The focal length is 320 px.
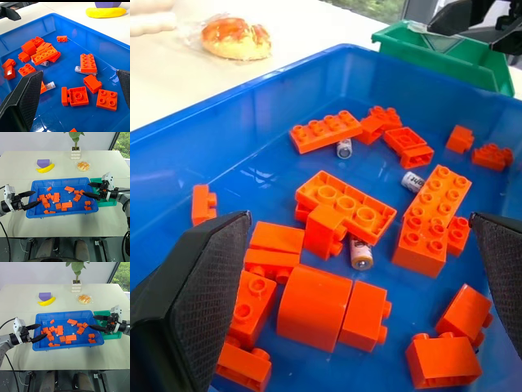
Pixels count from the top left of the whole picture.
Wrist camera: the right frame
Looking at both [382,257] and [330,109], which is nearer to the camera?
[382,257]

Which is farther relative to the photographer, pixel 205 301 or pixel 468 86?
pixel 468 86

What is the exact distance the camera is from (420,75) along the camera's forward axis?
338 mm

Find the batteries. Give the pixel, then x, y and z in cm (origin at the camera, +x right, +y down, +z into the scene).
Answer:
(361, 253), at (2.2, 3.6, 19.9)

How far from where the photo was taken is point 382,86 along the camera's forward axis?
1.189 ft

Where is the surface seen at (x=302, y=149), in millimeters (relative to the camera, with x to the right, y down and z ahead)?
(-20, -40, 276)

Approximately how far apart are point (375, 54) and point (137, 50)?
12.42 inches

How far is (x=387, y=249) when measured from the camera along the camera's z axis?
221mm

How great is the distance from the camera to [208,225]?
0.276 ft

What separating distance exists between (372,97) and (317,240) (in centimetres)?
23.1

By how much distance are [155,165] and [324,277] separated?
4.87 inches

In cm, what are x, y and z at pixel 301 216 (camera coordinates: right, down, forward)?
(-1.7, 1.5, 22.3)

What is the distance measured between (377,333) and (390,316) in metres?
0.026

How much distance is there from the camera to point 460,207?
10.46 inches

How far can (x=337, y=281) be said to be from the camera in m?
0.161

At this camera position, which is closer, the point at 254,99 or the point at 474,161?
the point at 254,99

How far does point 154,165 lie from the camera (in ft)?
0.641

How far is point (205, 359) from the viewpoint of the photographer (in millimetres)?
67
